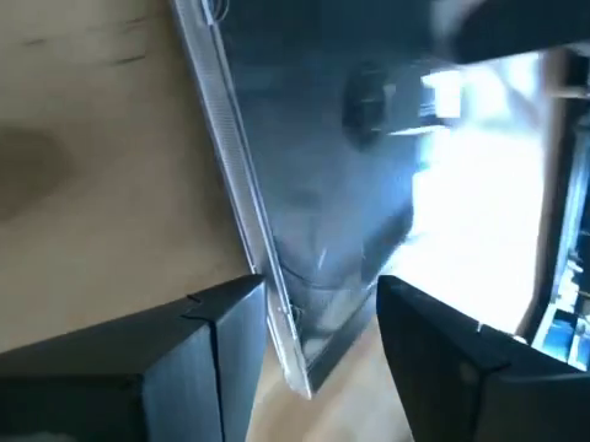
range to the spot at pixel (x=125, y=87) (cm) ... 8.2
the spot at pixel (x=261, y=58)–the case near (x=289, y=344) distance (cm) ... 8.7
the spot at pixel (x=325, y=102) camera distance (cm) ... 13.0
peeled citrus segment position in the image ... Not visible
